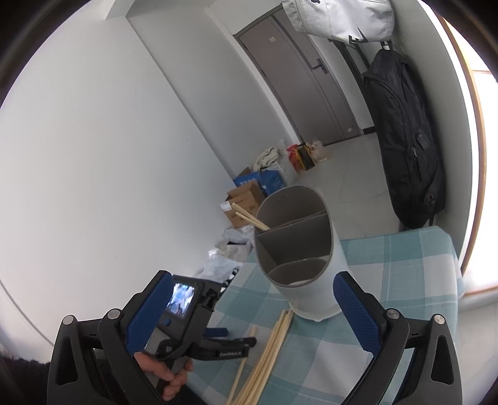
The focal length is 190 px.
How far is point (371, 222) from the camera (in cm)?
87.3
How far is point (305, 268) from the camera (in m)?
0.225
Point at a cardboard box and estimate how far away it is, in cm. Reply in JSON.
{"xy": [248, 196], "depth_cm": 119.6}
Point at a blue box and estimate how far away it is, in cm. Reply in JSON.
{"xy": [270, 182], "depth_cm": 142.0}
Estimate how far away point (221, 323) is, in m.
0.337
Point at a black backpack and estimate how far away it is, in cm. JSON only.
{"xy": [410, 152], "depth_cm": 28.3}
